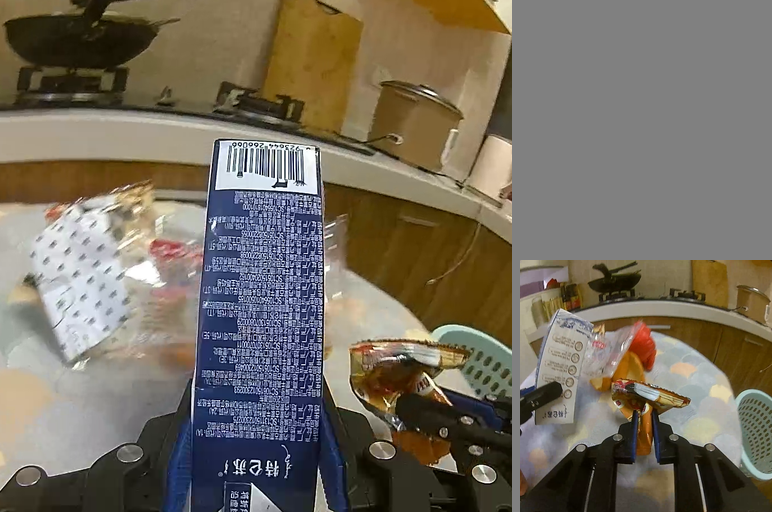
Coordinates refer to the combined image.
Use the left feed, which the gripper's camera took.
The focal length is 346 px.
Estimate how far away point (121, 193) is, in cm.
24.3
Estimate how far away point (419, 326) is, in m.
0.36
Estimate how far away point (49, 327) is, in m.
0.21
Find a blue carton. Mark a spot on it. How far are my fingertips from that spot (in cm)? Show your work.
Where the fingertips would meet: pixel (257, 392), depth ≈ 13.1 cm
Blue carton: pixel (261, 324), depth ≈ 9.9 cm
Ahead = object depth - fingertip depth = 9.9 - 13.1 = -3.2 cm
Right of the fingertips ≈ 0.1 cm
Down from the fingertips ≈ -2.8 cm
Total distance = sqrt(ahead^2 + right^2 + down^2) = sqrt((-3.2)^2 + 0.1^2 + (-2.8)^2) = 4.3 cm
